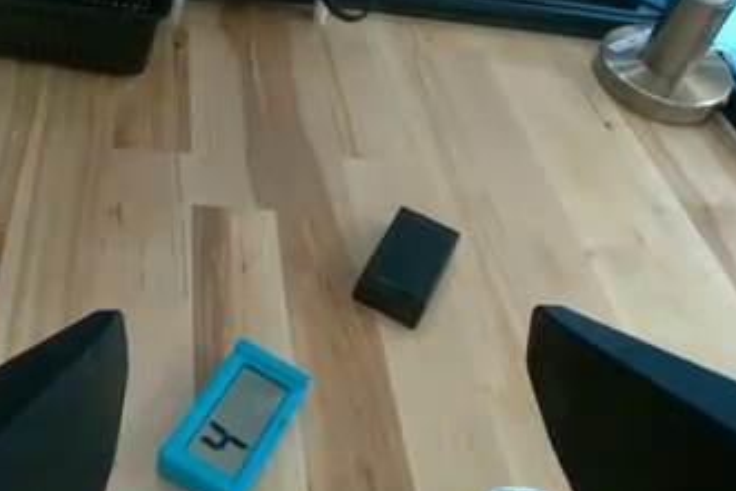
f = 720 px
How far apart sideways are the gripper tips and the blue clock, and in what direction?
1.4 in left to line up with the blue clock.
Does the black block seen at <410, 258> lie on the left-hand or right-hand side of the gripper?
Going by the photo, right.
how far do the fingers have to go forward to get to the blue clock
4.9 in ahead.
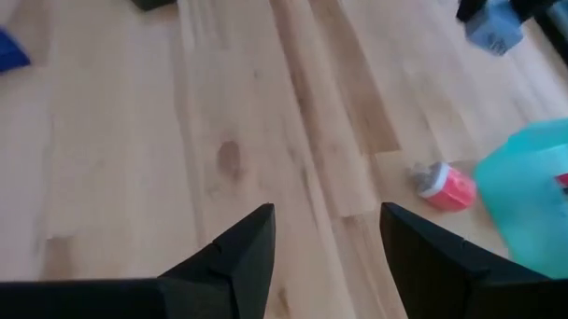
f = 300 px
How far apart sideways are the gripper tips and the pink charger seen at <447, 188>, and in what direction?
3.9 in right to line up with the pink charger seen at <447, 188>.
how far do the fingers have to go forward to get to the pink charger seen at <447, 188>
4.6 in ahead.
